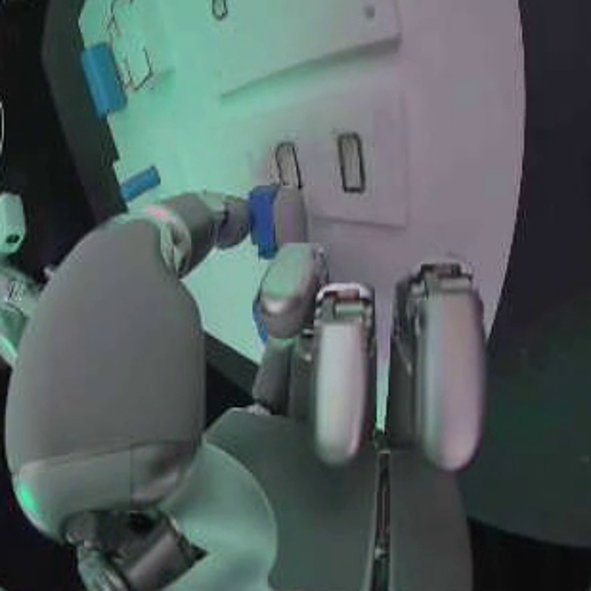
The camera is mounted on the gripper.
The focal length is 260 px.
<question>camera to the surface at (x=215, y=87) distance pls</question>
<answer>13.3 cm</answer>
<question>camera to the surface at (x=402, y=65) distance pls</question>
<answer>8.8 cm</answer>
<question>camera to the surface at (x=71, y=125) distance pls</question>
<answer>33.2 cm</answer>
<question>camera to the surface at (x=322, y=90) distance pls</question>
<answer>10.9 cm</answer>
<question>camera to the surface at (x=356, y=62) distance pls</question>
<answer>9.5 cm</answer>
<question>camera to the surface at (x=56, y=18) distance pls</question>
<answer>18.9 cm</answer>
